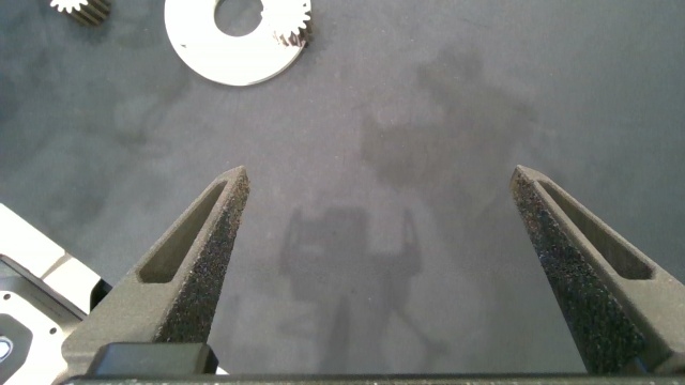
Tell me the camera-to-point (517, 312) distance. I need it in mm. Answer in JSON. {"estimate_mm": 326}
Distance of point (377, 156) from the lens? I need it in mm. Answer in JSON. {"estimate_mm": 331}
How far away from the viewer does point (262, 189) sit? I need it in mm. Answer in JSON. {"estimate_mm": 330}
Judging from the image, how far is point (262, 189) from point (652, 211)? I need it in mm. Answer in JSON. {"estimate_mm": 371}
